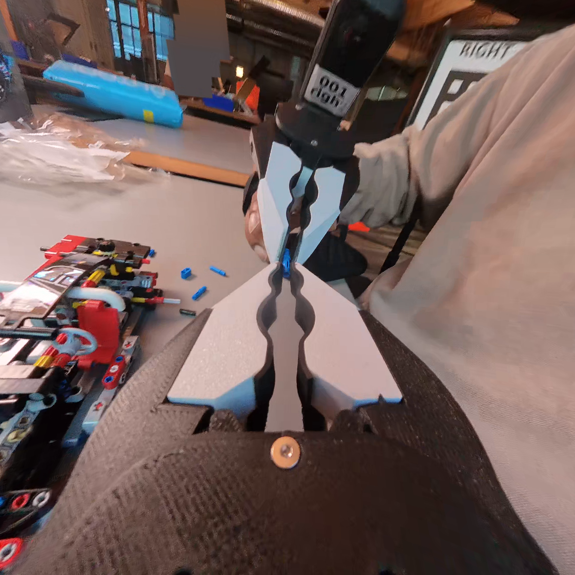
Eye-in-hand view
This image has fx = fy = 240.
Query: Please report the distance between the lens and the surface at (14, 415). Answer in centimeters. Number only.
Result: 12
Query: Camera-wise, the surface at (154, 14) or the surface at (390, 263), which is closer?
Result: surface at (390, 263)
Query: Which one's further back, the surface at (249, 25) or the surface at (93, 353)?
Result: surface at (249, 25)
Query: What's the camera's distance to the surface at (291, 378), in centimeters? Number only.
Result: 22
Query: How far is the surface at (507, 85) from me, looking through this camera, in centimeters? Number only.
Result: 26
